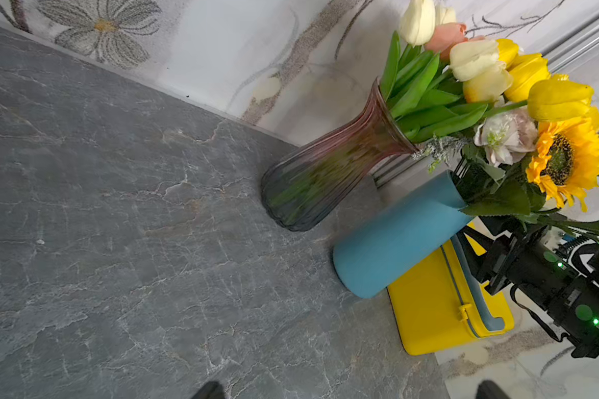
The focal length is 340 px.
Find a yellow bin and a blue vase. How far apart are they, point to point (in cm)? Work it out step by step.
Yellow bin: pixel (445, 307), depth ≈ 53.9 cm
Blue vase: pixel (410, 229), depth ≈ 44.8 cm
Difference across the image ≈ 14.1 cm
Depth difference = 53.9 − 44.8 = 9.1 cm
Distance = √(difference across the image² + depth difference²) = √(14.1² + 9.1²) = 16.8 cm
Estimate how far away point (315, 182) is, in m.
0.43
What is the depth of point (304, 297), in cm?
45.1
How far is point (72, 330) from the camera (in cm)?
24.9
